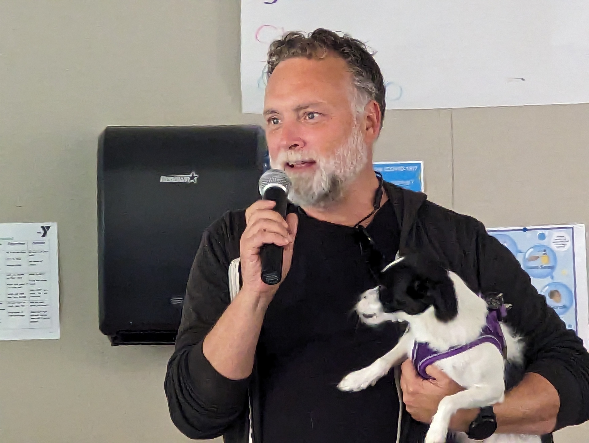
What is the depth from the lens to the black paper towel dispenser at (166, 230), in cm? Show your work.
Opposite edges: (172, 127), (172, 344)
Actual size across the view: about 37.6 cm
Size in pixels = 344 - 127 = 217 px
Focal length: about 2260 px
Distance = focal length * actual size / size in pixels = 2260 * 37.6 / 217 = 391.6 cm
